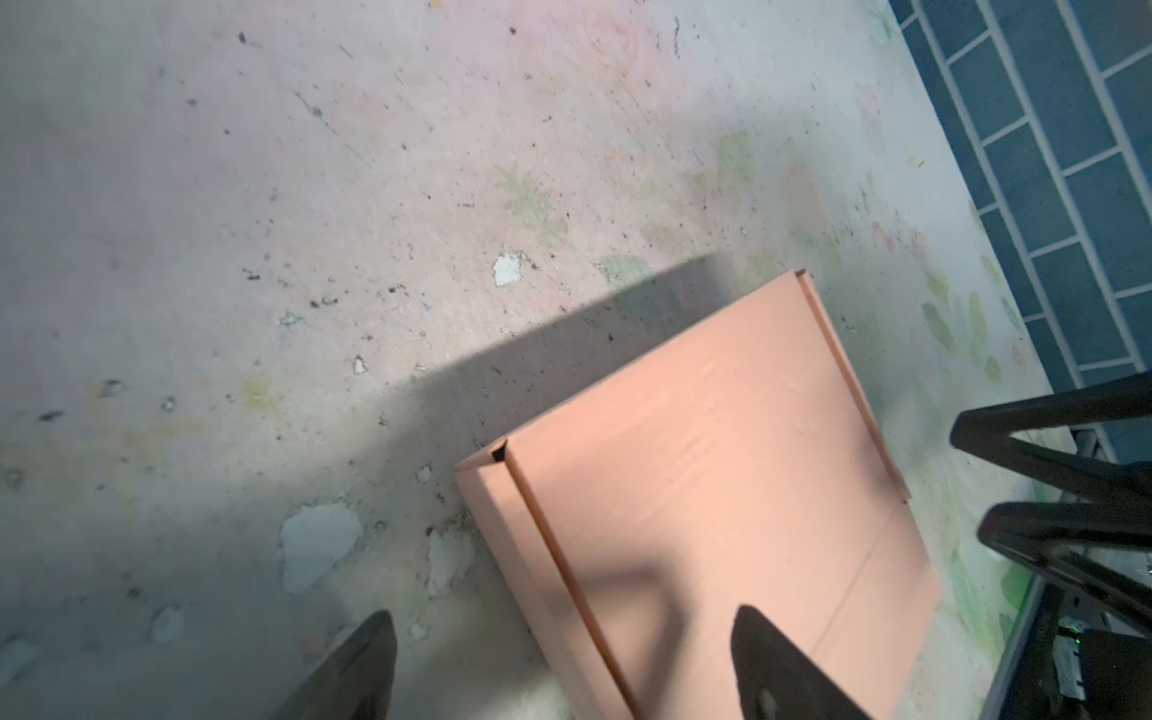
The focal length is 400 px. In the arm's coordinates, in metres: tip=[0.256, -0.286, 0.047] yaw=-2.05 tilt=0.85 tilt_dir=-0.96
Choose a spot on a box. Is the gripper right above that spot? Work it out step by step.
Box: at (705, 488)
Going straight down, the gripper lands at: (556, 627)
Error right in the image: about 0.046 m
Error up in the image: about 0.030 m
Image right, in the arm's axes = (cos(yaw), sin(yaw)) = (cos(-2.05), sin(-2.05)) = (-0.461, -0.887)
Image up, in the arm's axes = (-sin(yaw), cos(yaw)) = (0.887, -0.461)
Move = error right * image right + error up * image up = 0.046 * (-0.461, -0.887) + 0.030 * (0.887, -0.461) = (0.005, -0.055) m
Goal = tip + move = (0.256, -0.286) + (0.005, -0.055) = (0.261, -0.341) m
Length of the move = sqrt(0.005^2 + (-0.055)^2) = 0.055 m
Lined up (within 0.02 m)? 0.055 >= 0.02, so no
